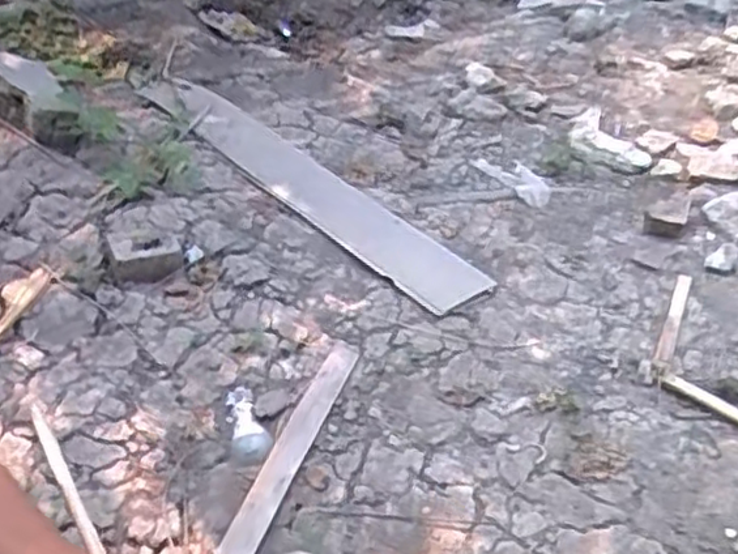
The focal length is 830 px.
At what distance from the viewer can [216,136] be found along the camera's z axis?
1.485 m

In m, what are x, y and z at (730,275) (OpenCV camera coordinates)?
(0.548, -0.003, 1.255)

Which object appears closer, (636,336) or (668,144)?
(636,336)

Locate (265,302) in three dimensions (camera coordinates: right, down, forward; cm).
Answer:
(-14.5, 3.6, 116.6)

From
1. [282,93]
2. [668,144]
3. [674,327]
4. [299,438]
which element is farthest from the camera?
[282,93]

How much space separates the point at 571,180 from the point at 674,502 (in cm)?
64.3

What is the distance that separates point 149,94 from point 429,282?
29.22 inches

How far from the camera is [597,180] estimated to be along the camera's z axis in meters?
1.438

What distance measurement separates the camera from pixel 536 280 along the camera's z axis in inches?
48.64

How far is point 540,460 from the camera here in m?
0.993

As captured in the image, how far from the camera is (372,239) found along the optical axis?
1.283 metres

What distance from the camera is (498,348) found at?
3.700ft

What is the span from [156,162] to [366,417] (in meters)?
0.621

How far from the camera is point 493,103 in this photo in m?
1.580

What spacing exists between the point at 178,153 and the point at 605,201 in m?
0.729

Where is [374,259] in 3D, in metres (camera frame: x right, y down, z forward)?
(0.008, -0.026, 1.245)

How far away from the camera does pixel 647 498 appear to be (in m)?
0.965

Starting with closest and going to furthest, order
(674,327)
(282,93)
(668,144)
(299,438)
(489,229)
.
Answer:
(299,438), (674,327), (489,229), (668,144), (282,93)

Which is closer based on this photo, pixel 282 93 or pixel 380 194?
pixel 380 194

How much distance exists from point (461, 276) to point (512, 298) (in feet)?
0.265

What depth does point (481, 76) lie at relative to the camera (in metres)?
1.683

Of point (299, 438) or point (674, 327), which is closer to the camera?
point (299, 438)

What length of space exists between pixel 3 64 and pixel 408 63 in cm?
80.2
